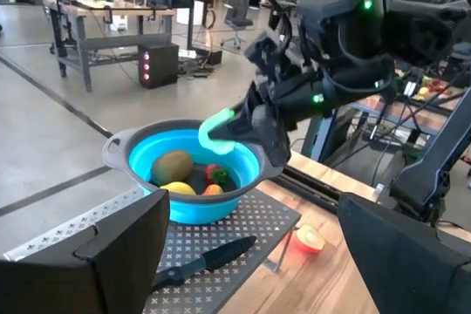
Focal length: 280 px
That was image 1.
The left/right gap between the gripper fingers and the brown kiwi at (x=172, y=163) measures 0.093 m to the left.
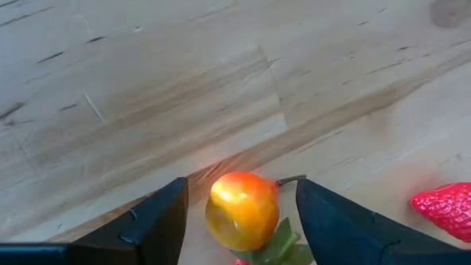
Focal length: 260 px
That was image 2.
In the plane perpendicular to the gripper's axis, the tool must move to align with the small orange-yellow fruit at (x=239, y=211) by 0.002 m to the left and 0.001 m down.
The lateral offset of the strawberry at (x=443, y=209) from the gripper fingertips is 0.111 m to the right.
